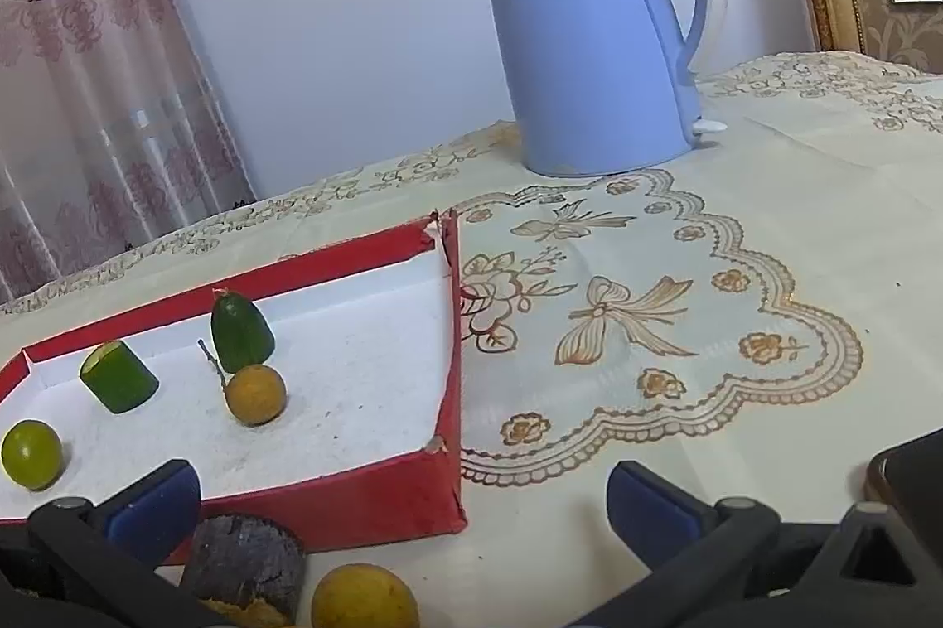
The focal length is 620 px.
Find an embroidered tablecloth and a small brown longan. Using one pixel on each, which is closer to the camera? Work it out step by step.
Embroidered tablecloth: pixel (711, 320), depth ≈ 23.3 cm
Small brown longan: pixel (256, 394), depth ≈ 26.2 cm
Compare the depths: 23.3 < 26.2
Closer: embroidered tablecloth
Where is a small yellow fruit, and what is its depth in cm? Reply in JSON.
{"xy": [365, 601], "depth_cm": 14.1}
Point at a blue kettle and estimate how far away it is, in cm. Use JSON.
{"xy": [594, 23], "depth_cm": 38.3}
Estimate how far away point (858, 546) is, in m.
0.065
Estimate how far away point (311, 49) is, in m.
1.204
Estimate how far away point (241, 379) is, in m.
0.265
